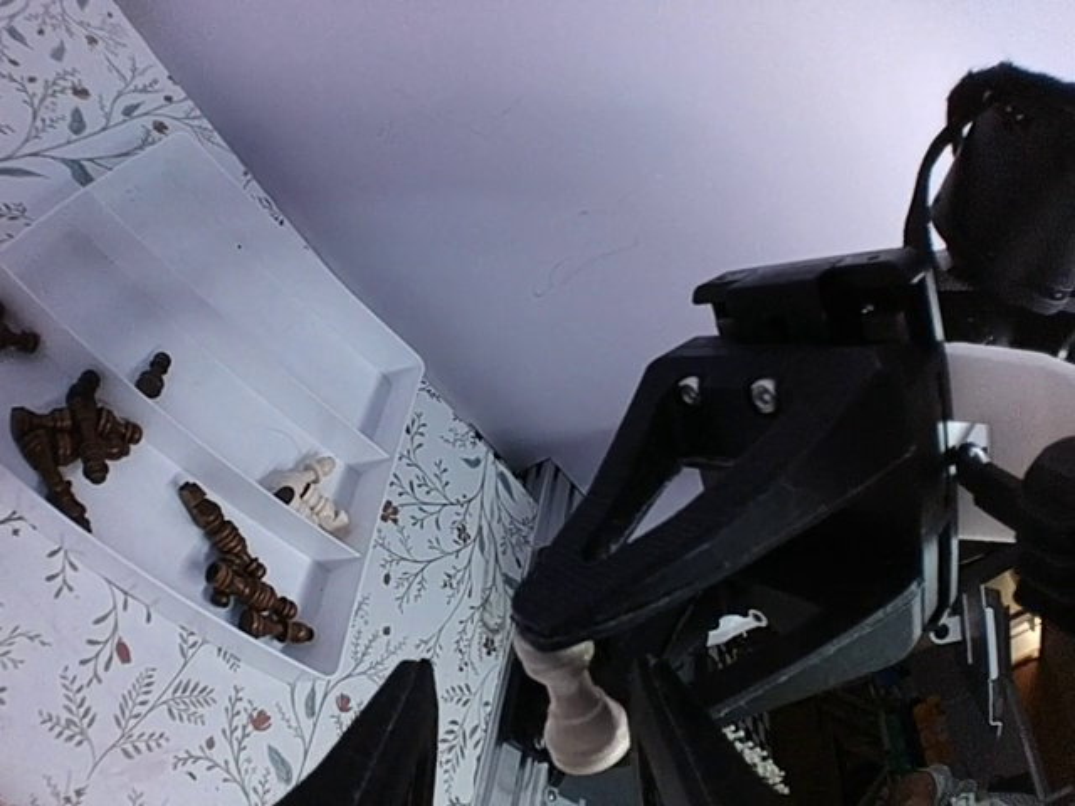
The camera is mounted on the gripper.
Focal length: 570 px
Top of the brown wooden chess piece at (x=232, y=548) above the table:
18mm
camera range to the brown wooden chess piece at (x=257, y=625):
252mm
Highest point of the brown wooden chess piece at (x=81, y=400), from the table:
27mm
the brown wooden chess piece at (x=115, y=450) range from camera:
232mm
